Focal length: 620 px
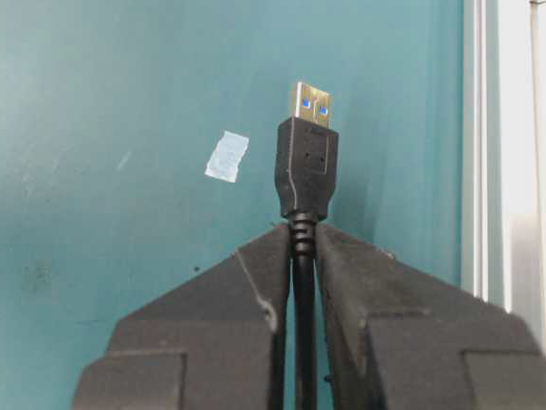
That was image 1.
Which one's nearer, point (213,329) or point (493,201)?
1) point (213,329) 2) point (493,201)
1
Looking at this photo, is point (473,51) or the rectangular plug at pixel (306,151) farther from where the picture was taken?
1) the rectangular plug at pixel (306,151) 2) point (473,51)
2
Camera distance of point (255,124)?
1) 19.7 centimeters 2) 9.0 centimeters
1
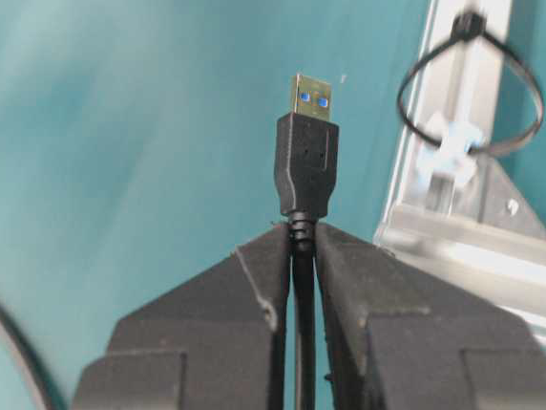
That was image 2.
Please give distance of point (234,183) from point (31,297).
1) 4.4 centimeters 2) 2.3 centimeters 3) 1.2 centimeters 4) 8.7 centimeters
4
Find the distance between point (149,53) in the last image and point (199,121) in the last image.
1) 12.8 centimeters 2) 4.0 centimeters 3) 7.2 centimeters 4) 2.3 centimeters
2
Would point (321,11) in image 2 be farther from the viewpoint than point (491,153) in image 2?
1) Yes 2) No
1
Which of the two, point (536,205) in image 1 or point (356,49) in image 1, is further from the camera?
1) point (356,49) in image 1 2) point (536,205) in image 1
1
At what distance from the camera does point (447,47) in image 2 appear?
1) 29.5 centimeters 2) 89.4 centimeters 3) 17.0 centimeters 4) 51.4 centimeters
3
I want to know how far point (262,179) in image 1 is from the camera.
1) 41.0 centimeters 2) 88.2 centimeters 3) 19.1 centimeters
3
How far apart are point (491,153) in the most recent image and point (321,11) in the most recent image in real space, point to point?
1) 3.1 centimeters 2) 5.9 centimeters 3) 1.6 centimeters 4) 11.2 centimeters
4
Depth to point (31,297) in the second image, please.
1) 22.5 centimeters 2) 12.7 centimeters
1
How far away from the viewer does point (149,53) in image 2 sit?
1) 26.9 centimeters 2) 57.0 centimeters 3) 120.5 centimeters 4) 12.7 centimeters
1
